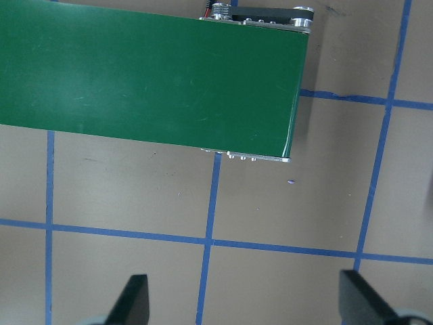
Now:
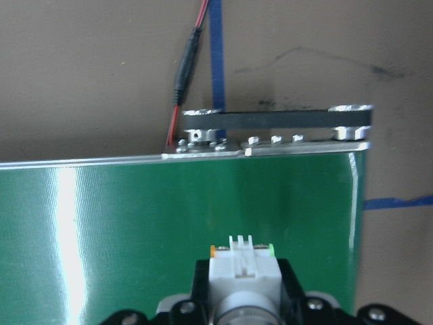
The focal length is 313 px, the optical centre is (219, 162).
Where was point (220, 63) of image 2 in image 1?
out of view
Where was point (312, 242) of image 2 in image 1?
[273, 82]
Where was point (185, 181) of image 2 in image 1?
[210, 34]
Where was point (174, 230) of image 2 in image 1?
[200, 62]
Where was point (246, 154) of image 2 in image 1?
[244, 23]
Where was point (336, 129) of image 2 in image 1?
[294, 19]
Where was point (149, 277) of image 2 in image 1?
[181, 87]
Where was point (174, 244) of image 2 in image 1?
[198, 70]
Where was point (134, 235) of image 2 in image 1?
[178, 61]
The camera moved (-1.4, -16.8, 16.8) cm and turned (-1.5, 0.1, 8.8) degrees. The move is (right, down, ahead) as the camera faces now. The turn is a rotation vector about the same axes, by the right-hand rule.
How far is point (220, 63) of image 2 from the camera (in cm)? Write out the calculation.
Match in image 1: out of view, so can't triangulate
Estimated depth: about 24.8 cm
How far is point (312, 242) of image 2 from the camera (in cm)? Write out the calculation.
Match in image 1: (273, 82)
Lens distortion: small
With the camera's turn undone = (273, 82) rotated by (1.5, -0.1, -8.8) degrees = (259, 66)
Shift in y = 66 - 242 = -176 px
Pixels from centre = 66 - 162 = -96 px
Depth = (focal length * move down - pixels from centre * move ahead) / shift = (313 * (-16.8) - (-96) * 16.8) / (-176) = (-5258.4 - (-1612.8)) / (-176) = -3645.6 / (-176) = 20.7 cm
